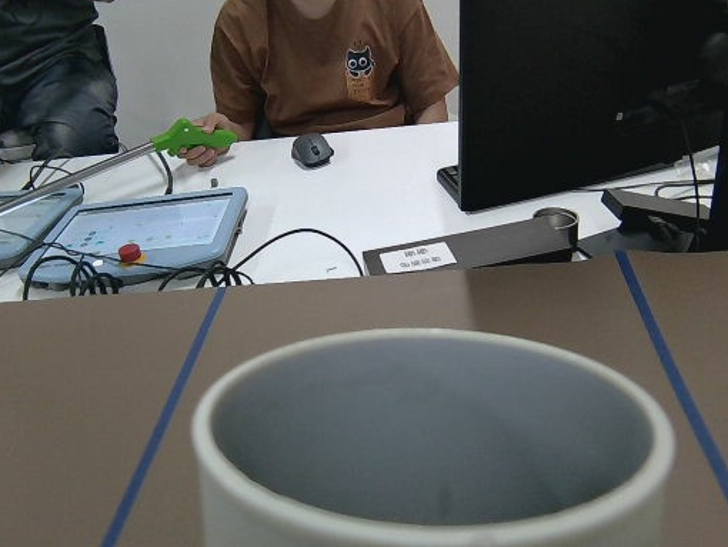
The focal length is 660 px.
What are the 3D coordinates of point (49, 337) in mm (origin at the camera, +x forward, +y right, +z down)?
(649, -309, 63)

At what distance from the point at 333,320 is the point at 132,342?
192mm

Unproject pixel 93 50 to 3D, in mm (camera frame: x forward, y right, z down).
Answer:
(1669, -690, -568)

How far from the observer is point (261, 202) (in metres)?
1.082

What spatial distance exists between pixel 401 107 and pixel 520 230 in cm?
81.1

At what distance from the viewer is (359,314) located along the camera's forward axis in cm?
62.0

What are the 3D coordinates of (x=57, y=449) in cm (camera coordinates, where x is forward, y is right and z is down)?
(51.8, -23.9, 13.7)

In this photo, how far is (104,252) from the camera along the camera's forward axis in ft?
3.106

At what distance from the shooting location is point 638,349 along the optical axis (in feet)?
1.749

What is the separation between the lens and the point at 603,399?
0.136 m

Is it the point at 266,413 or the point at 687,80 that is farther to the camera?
the point at 687,80

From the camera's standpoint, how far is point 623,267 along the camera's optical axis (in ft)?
2.043

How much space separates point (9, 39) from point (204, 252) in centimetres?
101.9

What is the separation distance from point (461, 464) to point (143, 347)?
20.28 inches

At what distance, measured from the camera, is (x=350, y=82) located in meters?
1.431

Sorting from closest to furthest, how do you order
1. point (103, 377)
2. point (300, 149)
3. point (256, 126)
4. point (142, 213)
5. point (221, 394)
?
1. point (221, 394)
2. point (103, 377)
3. point (142, 213)
4. point (300, 149)
5. point (256, 126)

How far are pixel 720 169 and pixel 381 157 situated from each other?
1.991 feet

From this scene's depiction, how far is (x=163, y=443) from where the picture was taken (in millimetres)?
508

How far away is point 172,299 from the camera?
68.0 cm

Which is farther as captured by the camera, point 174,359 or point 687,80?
point 687,80

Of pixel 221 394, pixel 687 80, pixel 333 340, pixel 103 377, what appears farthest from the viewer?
pixel 687 80

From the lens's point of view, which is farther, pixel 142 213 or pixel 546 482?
pixel 142 213

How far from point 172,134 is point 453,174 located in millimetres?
502
